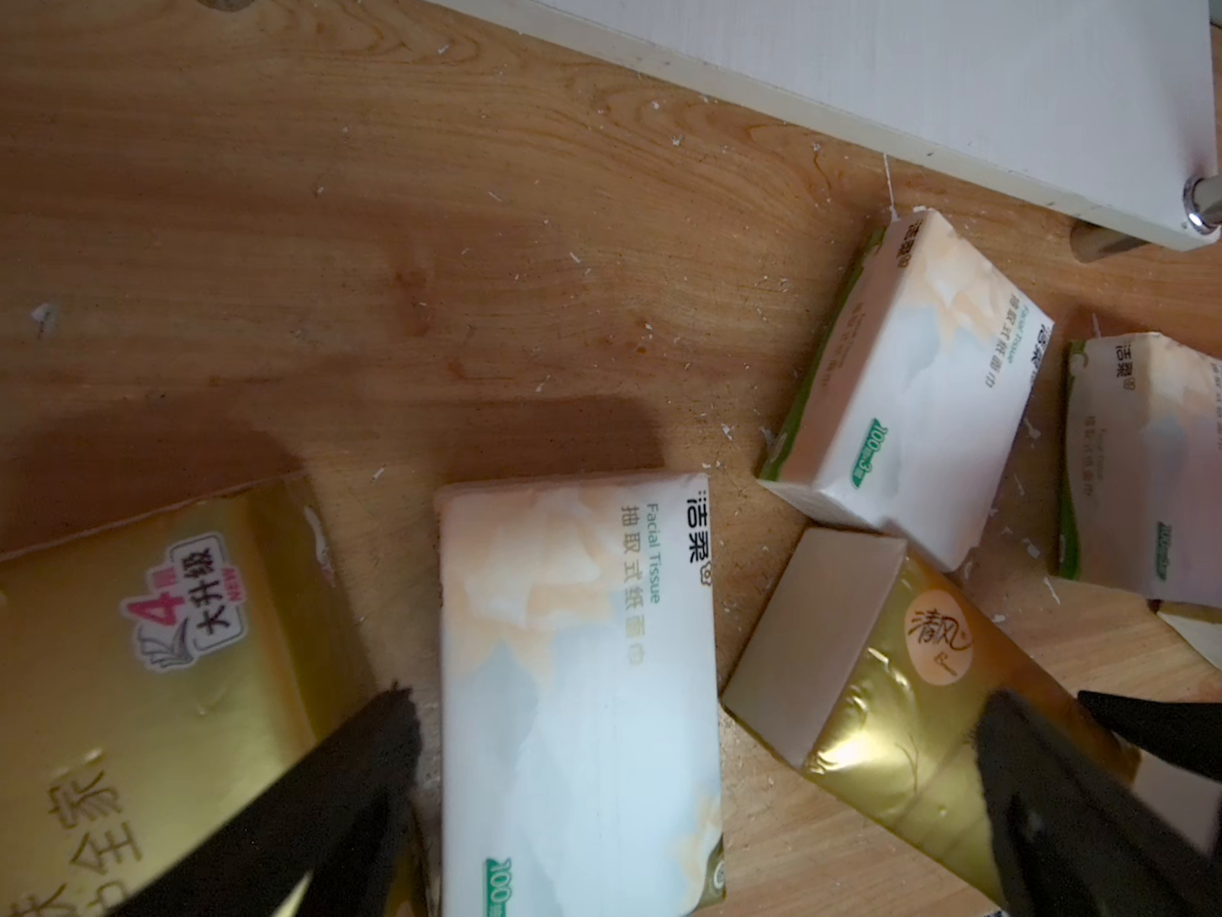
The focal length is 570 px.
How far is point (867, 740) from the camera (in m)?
0.192
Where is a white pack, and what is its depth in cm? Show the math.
Location: (573, 678)
Opposite edges: (442, 697), (717, 694)
Size in pixels = √((717 − 442)² + (697 − 694)²) = 275 px
Physical size ≈ 8.6 cm
Distance from the camera = focal length × physical size ÷ size in pixels = 570 × 8.6 ÷ 275 = 17.8 cm
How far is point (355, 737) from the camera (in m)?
0.082
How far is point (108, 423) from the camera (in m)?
0.178
